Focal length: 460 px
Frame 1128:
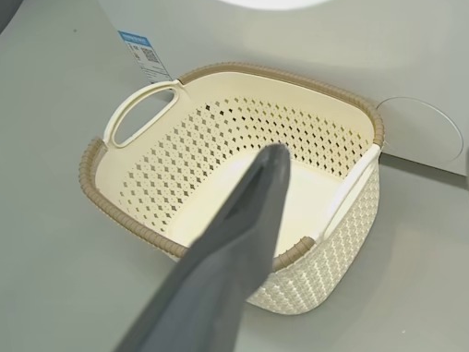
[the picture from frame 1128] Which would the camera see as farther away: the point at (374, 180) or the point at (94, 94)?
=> The point at (94, 94)
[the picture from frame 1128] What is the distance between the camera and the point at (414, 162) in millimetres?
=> 600 millimetres
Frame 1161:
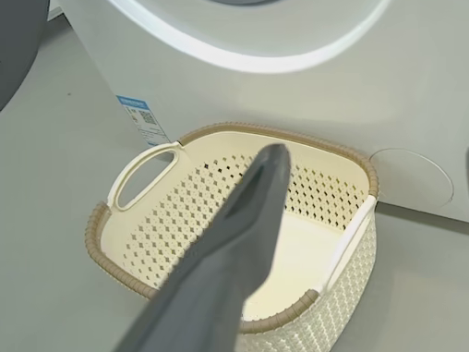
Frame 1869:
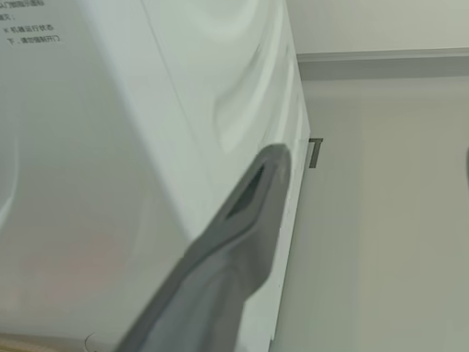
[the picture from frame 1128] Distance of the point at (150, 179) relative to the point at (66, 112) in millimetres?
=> 388 millimetres
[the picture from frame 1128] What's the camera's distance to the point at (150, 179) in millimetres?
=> 620 millimetres
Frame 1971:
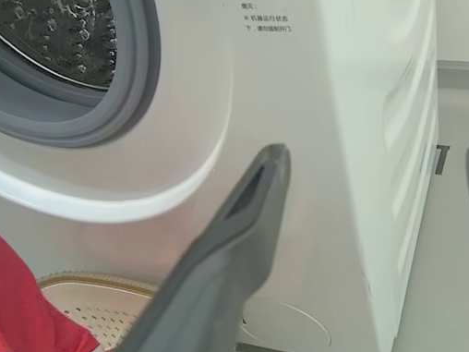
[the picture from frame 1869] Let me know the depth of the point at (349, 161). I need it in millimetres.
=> 817 millimetres
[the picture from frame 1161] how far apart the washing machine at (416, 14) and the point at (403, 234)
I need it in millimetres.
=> 326 millimetres
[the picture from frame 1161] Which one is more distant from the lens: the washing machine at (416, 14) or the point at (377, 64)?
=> The point at (377, 64)
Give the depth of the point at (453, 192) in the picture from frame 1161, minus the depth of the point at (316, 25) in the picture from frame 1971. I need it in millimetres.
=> 255 millimetres
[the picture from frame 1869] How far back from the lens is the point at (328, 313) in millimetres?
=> 602 millimetres
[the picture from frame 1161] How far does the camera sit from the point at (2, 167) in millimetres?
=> 1046 millimetres
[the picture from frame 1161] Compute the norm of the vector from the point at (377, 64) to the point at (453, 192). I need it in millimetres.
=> 199 millimetres
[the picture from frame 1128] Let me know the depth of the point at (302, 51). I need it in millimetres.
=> 533 millimetres
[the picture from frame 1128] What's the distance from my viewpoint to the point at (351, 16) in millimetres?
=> 446 millimetres
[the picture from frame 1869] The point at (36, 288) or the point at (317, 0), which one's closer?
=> The point at (36, 288)
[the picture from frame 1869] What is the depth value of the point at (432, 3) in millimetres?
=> 818 millimetres
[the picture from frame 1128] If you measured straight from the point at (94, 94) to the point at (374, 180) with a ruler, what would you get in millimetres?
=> 645 millimetres
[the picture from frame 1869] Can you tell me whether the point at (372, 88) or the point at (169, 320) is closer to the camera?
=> The point at (169, 320)
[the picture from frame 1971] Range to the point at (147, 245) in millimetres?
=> 516 millimetres
